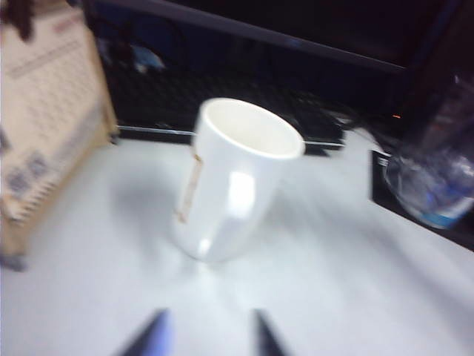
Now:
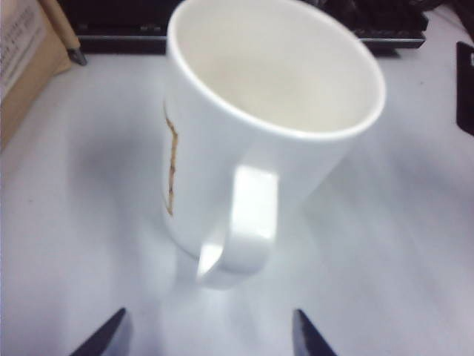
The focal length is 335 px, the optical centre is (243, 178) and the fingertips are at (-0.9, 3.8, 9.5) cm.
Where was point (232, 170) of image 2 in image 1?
[229, 175]
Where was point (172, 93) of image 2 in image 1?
[203, 140]
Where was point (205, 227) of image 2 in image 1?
[208, 221]
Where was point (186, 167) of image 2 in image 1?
[204, 180]
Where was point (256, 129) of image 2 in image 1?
[244, 151]
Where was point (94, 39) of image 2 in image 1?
[126, 129]
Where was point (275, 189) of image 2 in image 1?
[252, 183]
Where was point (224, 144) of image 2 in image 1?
[228, 161]
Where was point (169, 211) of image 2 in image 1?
[182, 220]
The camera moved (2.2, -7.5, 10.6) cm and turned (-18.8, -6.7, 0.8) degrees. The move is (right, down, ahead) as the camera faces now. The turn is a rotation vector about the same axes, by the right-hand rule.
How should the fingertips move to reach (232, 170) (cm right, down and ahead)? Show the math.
Same point in image 1: (229, 175)
Lens distortion: small
With the camera's turn undone = (229, 175) rotated by (18.8, 6.7, -0.8) degrees = (268, 60)
Shift in y = 60 - 170 = -110 px
Pixels from centre = 60 - 178 = -118 px
Depth = (focal length * move down - pixels from centre * move ahead) / shift = (335 * (-7.5) - (-118) * 10.6) / (-110) = (-2512.5 - (-1250.8)) / (-110) = -1261.7 / (-110) = 11.5 cm
Right of the camera = (x - centre x) * depth / focal length = (232 - 243) * 11.5 / 335 = -0.4 cm
Down from the camera = (y - centre y) * depth / focal length = (170 - 178) * 11.5 / 335 = -0.3 cm
Offset = (right, down, depth) - fingertips = (-0.4, -0.3, 11.5) - (-0.9, 3.8, 9.5) = (0.5, -4.1, 2.0) cm
Would closing now pinch that exact spot? no
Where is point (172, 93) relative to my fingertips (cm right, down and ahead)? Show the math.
Same point in image 1: (203, 140)
Lens distortion: small
With the camera's turn undone = (203, 140) rotated by (18.8, 6.7, -0.8) degrees = (239, 21)
Shift in y = 21 - 93 = -72 px
Pixels from centre = 21 - 178 = -157 px
Depth = (focal length * move down - pixels from centre * move ahead) / shift = (335 * (-7.5) - (-157) * 10.6) / (-72) = (-2512.5 - (-1664.2)) / (-72) = -848.3 / (-72) = 11.8 cm
Right of the camera = (x - centre x) * depth / focal length = (172 - 243) * 11.8 / 335 = -2.5 cm
Down from the camera = (y - centre y) * depth / focal length = (93 - 178) * 11.8 / 335 = -3.0 cm
Offset = (right, down, depth) - fingertips = (-2.5, -3.0, 11.8) - (-0.9, 3.8, 9.5) = (-1.6, -6.8, 2.3) cm
Would closing now pinch that exact spot? no
